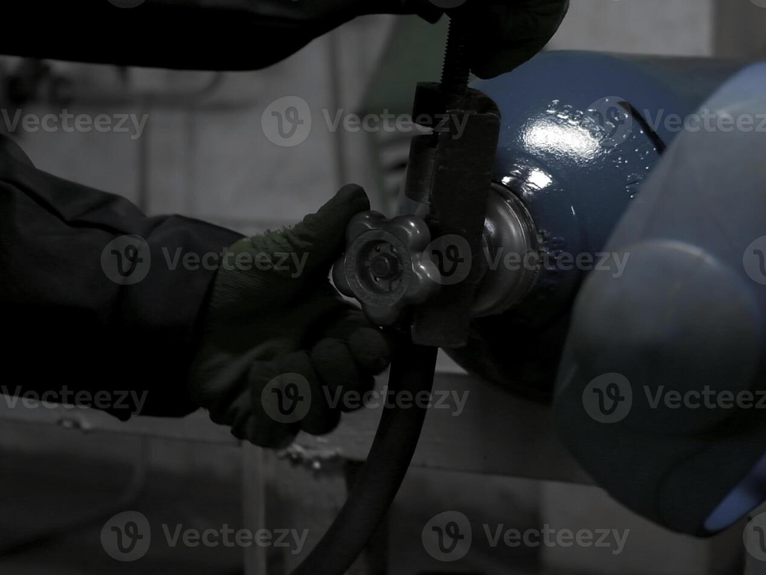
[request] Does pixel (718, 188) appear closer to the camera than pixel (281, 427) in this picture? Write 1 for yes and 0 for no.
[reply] 1
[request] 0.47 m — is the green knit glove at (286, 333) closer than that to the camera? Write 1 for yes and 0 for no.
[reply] 0
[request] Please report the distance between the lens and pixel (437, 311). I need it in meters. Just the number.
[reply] 0.608
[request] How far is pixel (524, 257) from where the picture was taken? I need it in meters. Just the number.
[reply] 0.645
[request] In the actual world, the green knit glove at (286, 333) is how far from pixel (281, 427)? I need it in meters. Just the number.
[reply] 0.050
